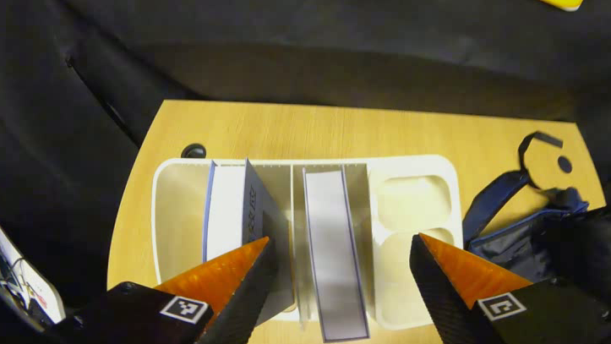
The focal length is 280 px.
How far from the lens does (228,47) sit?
1.350ft

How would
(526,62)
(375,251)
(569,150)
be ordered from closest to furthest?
(375,251) → (526,62) → (569,150)

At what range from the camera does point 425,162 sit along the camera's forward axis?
10.23 inches

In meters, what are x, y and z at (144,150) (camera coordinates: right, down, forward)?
(-0.356, -0.036, 0.516)

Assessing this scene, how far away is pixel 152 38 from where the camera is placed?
403 mm

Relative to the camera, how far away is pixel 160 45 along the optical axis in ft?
1.372

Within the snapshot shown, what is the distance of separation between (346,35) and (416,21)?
0.359ft

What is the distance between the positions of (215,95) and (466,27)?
0.524 m

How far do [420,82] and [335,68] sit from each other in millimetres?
160

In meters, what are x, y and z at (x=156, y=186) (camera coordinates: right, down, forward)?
(-0.180, 0.026, 0.290)

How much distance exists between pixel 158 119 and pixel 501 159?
0.777 m

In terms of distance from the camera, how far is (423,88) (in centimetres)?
44.6

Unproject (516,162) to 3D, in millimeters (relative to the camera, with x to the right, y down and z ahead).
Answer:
(449, -3, 448)

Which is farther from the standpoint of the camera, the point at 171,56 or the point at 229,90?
the point at 229,90

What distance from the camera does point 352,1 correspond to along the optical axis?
0.292 m

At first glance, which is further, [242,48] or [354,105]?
[354,105]

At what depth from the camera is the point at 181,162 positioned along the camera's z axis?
0.909 feet

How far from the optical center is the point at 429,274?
11.8 centimetres

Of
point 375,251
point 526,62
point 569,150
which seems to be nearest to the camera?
point 375,251

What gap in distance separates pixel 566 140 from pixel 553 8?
448 mm

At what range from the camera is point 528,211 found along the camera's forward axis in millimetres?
372

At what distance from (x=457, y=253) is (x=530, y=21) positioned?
0.430m

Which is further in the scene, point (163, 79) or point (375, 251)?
point (163, 79)
